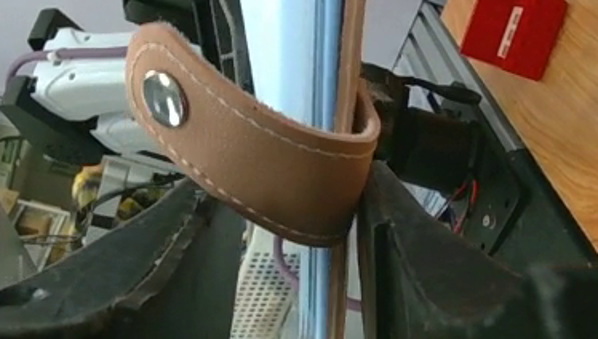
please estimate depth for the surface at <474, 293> 7.7 centimetres
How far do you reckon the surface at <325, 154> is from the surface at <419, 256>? 3.0 centimetres
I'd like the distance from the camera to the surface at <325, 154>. 11.6 centimetres
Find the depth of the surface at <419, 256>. 9.2 centimetres
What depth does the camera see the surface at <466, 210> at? 55.5 centimetres
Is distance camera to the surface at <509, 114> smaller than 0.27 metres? no
